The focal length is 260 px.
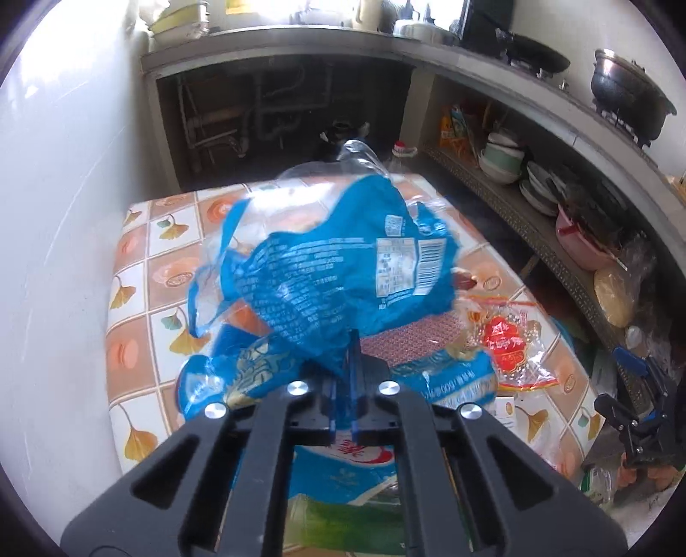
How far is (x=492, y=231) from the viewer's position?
3.682 feet

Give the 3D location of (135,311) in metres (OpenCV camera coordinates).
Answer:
(-0.268, 0.049, 0.256)

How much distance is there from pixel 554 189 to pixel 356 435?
0.86m

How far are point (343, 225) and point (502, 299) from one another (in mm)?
319

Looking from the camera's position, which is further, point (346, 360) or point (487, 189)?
point (487, 189)

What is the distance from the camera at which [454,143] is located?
86.1cm

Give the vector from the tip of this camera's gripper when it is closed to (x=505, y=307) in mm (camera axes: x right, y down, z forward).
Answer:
(227, 13, 190)

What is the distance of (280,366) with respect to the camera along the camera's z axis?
100 mm

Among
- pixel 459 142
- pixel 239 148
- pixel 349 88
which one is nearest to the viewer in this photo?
pixel 459 142

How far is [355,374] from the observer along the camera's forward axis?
0.09 metres

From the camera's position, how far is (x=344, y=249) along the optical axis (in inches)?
4.46

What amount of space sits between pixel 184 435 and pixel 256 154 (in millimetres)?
1511

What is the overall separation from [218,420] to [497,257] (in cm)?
44.1

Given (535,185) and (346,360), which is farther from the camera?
(535,185)

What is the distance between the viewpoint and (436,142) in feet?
3.10

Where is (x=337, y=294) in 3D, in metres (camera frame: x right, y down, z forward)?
(-0.003, 0.009, 0.108)

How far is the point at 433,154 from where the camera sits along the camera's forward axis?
94.4 centimetres

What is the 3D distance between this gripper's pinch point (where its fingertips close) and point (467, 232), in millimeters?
372

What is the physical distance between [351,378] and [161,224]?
430 millimetres

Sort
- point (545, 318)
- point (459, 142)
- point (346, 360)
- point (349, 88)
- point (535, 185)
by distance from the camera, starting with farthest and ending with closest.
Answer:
point (349, 88) → point (459, 142) → point (535, 185) → point (545, 318) → point (346, 360)

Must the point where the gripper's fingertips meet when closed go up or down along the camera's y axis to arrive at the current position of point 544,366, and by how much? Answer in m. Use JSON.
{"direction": "down", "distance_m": 0.090}

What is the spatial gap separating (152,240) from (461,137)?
1035mm

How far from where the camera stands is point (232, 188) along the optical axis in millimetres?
429

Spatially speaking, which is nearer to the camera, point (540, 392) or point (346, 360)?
point (346, 360)

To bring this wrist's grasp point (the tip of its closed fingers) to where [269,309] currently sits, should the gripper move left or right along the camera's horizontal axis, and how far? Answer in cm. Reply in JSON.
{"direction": "left", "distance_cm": 2.9}

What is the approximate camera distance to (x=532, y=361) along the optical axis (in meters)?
0.27

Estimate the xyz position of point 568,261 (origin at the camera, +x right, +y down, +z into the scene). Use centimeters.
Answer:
(66.9, -3.5, 57.9)
